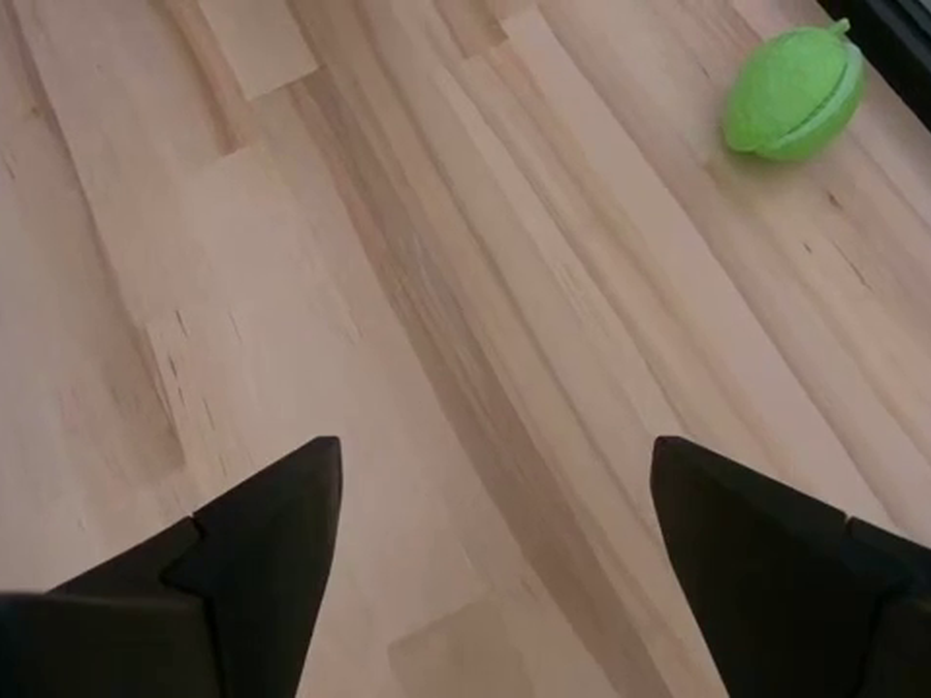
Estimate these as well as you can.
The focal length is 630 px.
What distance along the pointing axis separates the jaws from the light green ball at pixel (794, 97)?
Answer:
It's 20.0 cm.
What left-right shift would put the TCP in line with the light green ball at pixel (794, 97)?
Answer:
For the light green ball at pixel (794, 97): 14.1 cm right.
